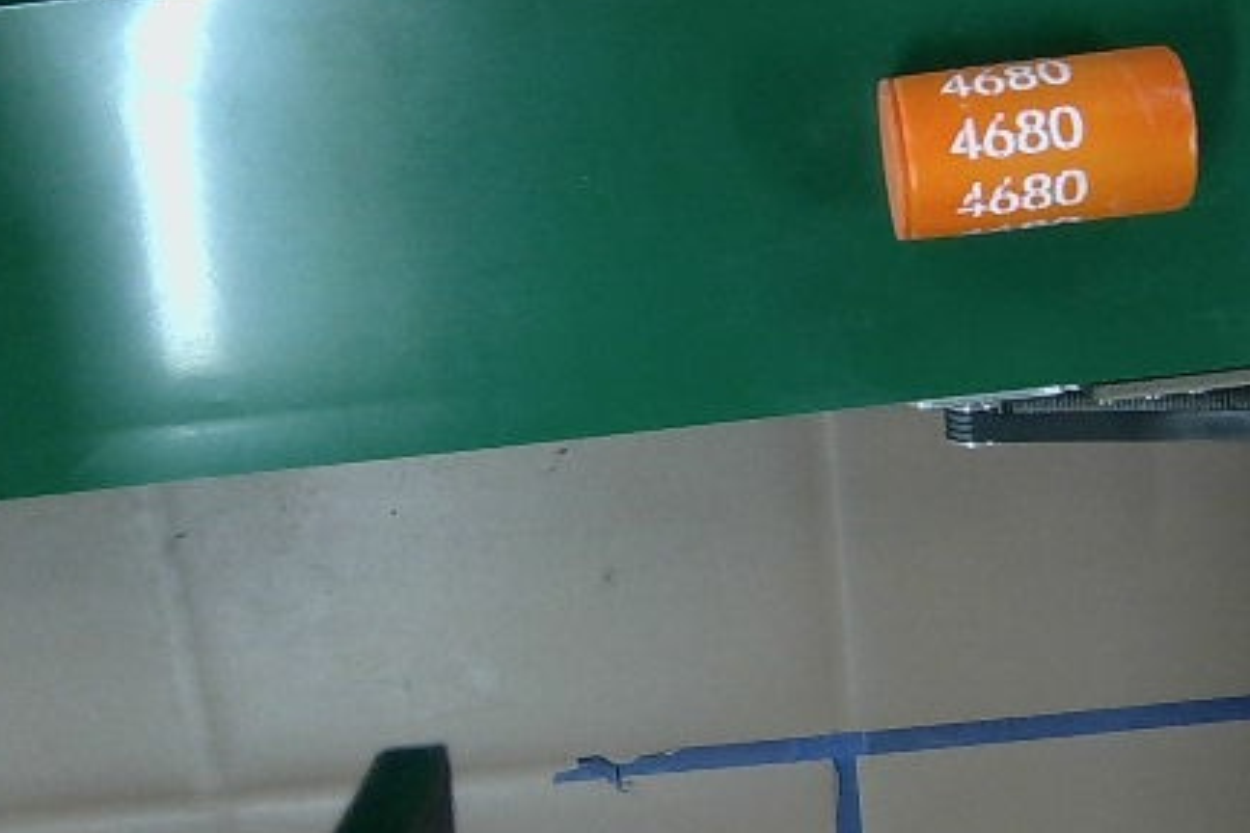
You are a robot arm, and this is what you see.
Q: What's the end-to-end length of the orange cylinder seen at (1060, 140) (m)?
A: 0.087
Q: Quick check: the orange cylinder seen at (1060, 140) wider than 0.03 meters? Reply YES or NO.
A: YES
